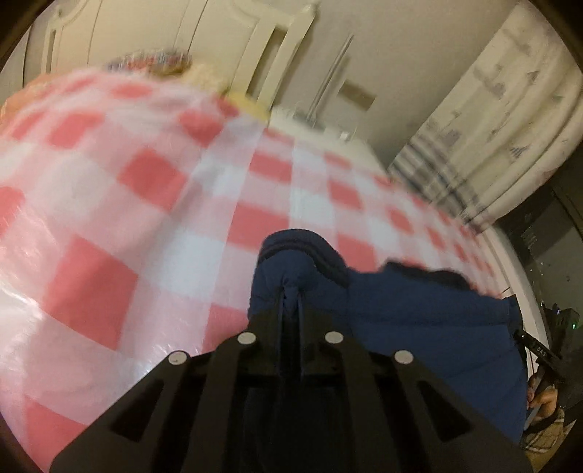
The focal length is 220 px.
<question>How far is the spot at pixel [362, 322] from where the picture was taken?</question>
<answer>~151 millimeters</answer>
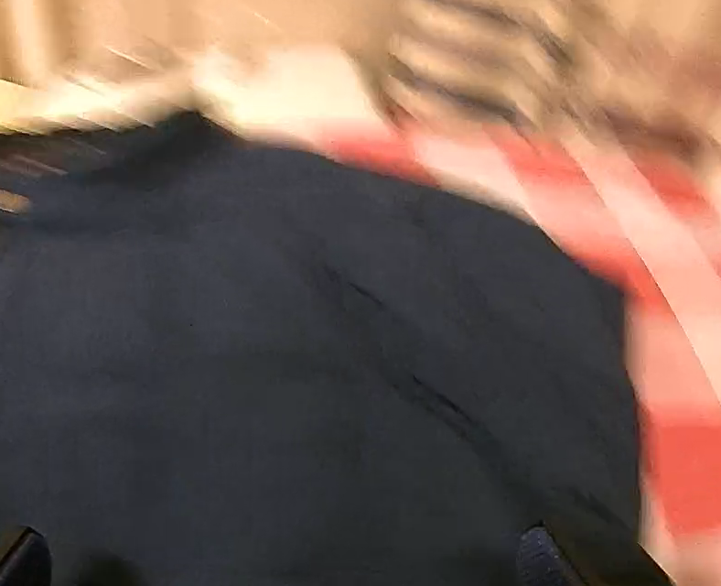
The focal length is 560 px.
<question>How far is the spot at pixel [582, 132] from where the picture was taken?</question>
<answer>~406 millimeters</answer>
